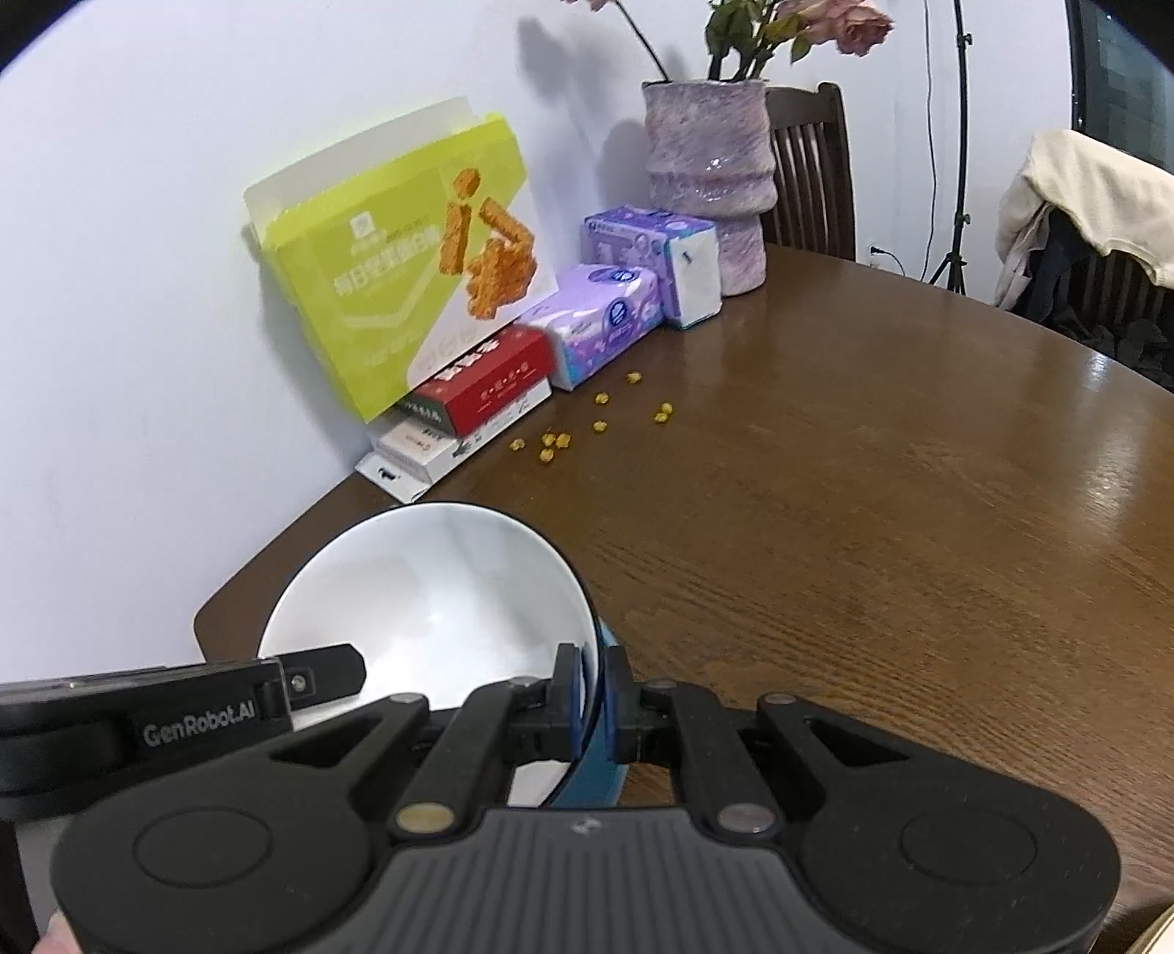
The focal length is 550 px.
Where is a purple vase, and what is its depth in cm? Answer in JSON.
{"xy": [711, 160], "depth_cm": 42.7}
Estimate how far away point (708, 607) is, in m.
0.297
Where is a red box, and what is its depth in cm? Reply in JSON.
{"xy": [458, 398], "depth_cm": 38.3}
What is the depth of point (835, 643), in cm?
26.6
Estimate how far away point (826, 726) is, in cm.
7.9
